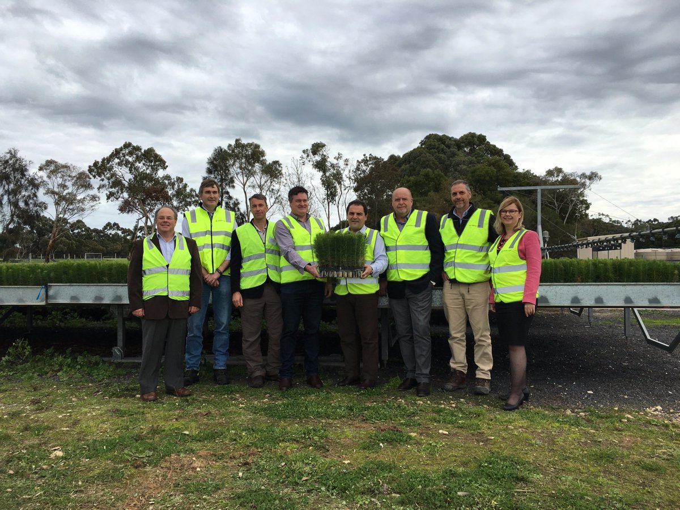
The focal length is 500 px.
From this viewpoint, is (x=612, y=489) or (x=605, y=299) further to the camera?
(x=605, y=299)

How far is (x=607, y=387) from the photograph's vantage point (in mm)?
5230

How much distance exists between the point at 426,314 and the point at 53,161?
48156 mm

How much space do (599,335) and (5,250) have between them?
44.5 meters

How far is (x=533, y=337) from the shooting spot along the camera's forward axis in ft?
27.6

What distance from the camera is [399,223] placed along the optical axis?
489 cm

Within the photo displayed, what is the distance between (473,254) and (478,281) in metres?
0.27

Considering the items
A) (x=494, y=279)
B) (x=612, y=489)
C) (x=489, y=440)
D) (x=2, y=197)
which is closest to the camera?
(x=612, y=489)

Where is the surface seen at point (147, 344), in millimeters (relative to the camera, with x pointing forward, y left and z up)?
(4617, 1791, -828)

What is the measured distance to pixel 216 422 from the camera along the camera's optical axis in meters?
3.95

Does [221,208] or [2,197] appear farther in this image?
[2,197]

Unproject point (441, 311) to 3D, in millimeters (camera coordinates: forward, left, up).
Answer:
(10086, -2062, -1143)

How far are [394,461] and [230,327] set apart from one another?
625cm

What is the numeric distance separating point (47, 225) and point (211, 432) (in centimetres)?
5286

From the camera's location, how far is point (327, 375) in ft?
18.5

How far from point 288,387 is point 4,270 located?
514cm

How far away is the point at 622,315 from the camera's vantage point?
475 inches

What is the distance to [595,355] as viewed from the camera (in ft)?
22.7

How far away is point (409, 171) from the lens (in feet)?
151

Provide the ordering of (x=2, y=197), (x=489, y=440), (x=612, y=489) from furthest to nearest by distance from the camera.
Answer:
(x=2, y=197)
(x=489, y=440)
(x=612, y=489)

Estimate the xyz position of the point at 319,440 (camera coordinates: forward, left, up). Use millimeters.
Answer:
(3500, 146, -1302)

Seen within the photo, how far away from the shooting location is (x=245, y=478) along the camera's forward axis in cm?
288
